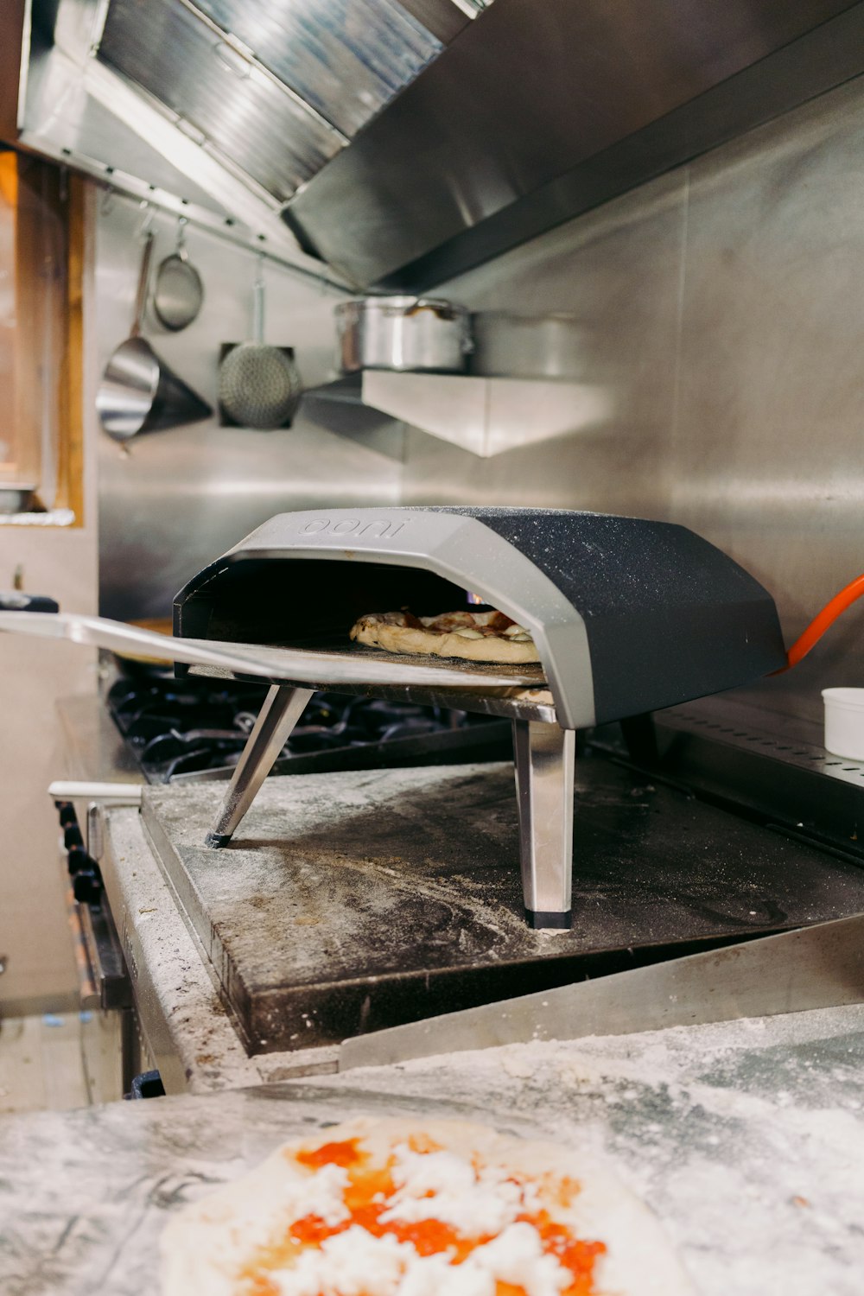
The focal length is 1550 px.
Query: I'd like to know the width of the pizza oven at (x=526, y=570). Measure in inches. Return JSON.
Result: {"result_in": 18.4}
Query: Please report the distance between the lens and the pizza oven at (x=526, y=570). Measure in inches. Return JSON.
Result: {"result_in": 64.5}
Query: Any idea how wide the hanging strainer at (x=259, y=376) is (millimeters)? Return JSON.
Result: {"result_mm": 176}
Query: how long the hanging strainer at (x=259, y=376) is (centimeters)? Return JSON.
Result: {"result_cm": 36.9}
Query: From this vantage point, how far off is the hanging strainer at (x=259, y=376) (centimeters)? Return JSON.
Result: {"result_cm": 338.8}
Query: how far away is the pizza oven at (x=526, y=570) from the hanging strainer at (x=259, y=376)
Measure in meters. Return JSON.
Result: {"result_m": 1.882}
